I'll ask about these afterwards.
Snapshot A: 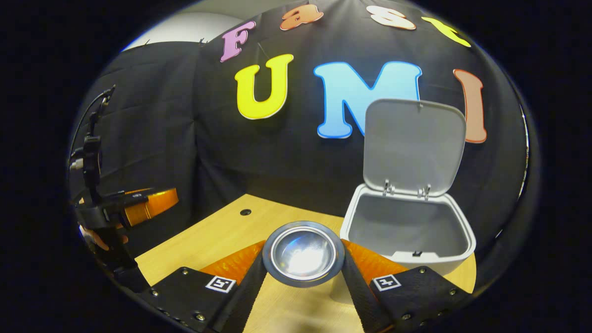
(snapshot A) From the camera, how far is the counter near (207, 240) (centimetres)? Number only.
48.9
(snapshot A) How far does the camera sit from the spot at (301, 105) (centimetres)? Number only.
51.0
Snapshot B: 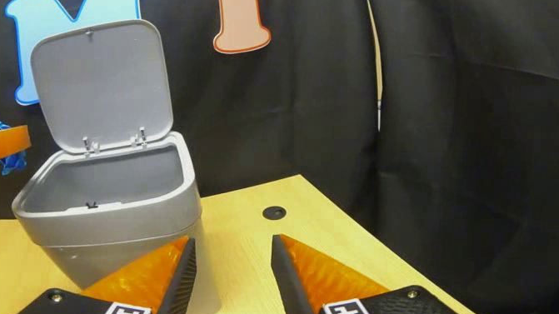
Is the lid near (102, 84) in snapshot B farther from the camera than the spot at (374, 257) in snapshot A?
yes
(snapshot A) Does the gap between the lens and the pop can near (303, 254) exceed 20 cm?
no
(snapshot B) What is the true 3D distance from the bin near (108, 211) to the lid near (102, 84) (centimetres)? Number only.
20.5
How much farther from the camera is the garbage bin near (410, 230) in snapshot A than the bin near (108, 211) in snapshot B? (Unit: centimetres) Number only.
8.2
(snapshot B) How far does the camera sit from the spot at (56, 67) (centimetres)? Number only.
23.7
